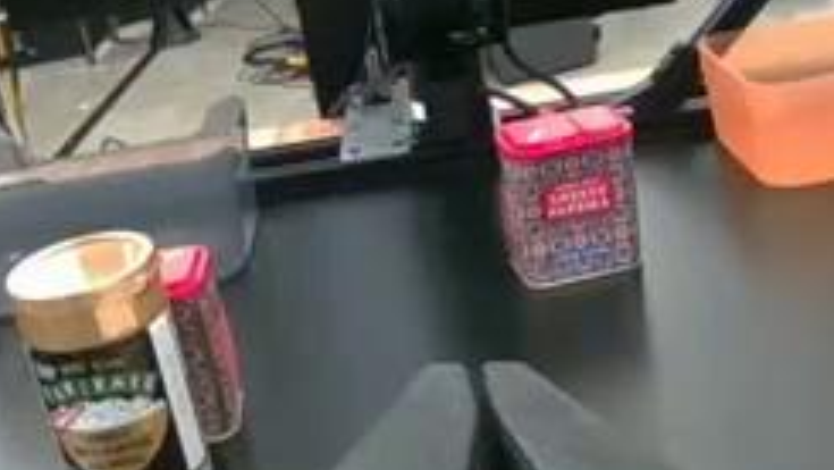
> Suppose two copies of the small red tin near (563, 151) slid sideways at the same speed in opposite directions. Which way, left or right, is the one that exits the photo first going?
[a] left [b] right
[b]
> Was the camera aimed too far left to have the small red tin near (563, 151) centred?
[a] no [b] yes
[b]
